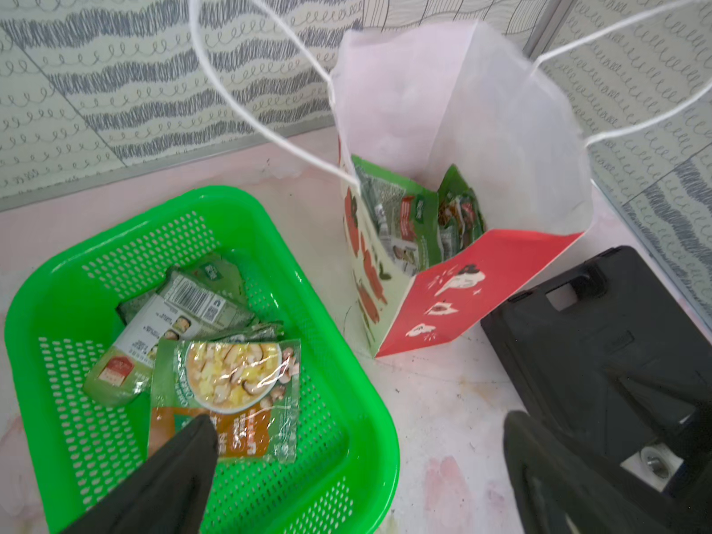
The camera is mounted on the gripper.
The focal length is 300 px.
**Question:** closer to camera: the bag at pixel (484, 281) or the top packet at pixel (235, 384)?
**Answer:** bag

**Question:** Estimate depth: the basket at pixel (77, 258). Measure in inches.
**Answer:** 12.8

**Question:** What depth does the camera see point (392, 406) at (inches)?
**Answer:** 14.8

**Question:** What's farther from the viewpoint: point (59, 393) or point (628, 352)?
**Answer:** point (628, 352)

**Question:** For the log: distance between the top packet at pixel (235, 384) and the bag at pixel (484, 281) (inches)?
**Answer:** 10.8

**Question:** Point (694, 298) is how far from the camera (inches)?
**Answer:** 19.7

